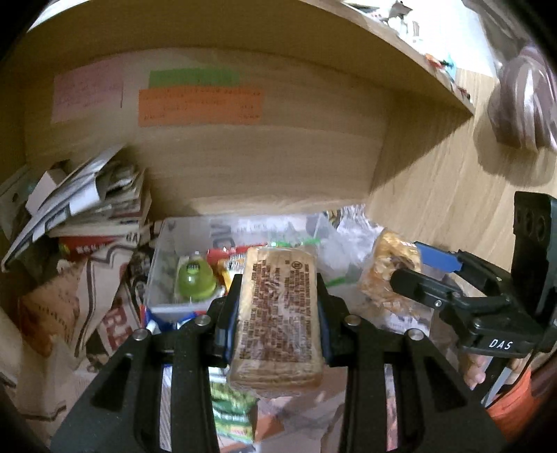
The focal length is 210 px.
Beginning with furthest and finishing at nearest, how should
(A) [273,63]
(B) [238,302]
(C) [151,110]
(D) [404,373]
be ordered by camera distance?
(A) [273,63] > (C) [151,110] > (B) [238,302] > (D) [404,373]

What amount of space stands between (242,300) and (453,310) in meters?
0.120

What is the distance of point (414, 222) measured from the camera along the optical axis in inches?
16.27

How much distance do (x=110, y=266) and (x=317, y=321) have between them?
263 millimetres

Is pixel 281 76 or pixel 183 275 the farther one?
pixel 281 76

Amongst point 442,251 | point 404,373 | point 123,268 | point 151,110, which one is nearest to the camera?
point 404,373

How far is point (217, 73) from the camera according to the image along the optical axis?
262mm

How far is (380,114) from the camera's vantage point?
1.356ft

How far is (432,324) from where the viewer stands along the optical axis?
0.246 meters

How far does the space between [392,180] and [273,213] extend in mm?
296

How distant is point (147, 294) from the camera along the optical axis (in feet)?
0.575

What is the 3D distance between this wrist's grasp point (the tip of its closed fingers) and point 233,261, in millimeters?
176

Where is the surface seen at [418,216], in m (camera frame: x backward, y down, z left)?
(-0.400, -0.019, -0.309)

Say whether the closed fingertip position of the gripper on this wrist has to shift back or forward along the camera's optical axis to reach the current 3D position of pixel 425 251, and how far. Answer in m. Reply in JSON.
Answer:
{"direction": "forward", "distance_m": 0.043}

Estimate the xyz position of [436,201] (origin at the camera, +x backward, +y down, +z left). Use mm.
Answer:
(-352, -49, -326)

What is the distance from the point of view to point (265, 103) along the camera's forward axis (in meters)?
0.323

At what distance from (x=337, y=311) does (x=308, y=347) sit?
0.021 m

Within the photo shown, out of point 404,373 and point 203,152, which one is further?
point 203,152

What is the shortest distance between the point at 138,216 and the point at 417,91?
1.647 ft

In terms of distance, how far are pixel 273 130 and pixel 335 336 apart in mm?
357

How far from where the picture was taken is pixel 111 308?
202 mm

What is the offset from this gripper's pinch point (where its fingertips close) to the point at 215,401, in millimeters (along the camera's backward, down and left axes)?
(-9, 127, 57)

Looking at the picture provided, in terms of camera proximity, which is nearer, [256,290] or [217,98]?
[256,290]

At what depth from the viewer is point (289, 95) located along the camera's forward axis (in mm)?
328

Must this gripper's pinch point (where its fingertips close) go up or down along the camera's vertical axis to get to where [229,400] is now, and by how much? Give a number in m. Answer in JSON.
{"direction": "down", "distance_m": 0.122}

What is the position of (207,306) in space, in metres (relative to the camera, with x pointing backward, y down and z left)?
(-0.182, 0.076, 0.066)

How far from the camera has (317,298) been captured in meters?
0.096
